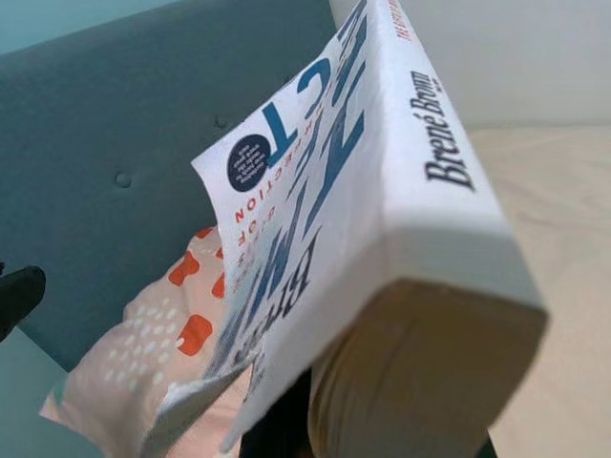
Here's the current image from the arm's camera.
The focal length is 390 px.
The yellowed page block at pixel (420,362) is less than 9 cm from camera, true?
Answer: yes
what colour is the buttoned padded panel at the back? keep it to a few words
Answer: dark blue-grey
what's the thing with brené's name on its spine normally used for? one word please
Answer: reading
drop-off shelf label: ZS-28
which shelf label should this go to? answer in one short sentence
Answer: it should go to shelf ZS-28.
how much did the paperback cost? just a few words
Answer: can't tell from the photo
